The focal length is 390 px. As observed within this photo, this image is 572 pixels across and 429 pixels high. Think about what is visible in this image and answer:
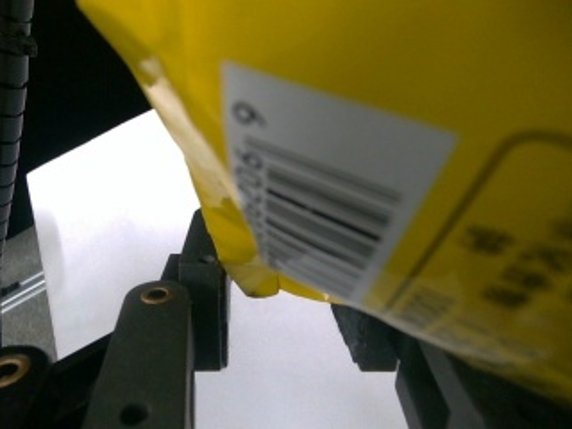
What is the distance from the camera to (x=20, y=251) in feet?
4.045

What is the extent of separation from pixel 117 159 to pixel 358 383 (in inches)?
10.58

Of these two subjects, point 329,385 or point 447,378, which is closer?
point 447,378

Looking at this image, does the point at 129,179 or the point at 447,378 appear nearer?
the point at 447,378

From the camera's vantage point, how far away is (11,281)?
3.794ft

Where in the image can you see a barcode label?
(324, 206)

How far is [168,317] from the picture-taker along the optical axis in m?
0.066

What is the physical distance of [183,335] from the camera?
6.2 cm

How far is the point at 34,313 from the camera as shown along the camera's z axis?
1078 millimetres

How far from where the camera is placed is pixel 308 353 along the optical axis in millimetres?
194

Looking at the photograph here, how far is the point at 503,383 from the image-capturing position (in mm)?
61

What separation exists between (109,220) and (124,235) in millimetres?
24

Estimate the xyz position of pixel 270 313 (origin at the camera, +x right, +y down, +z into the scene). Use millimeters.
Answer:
(-9, 54, 212)

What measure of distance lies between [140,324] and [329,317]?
0.502ft

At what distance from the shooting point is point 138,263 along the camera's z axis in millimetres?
251

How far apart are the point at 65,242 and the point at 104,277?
0.191ft

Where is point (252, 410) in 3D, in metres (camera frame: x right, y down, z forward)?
(-0.016, 0.092, 0.181)

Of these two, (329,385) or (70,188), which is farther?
(70,188)
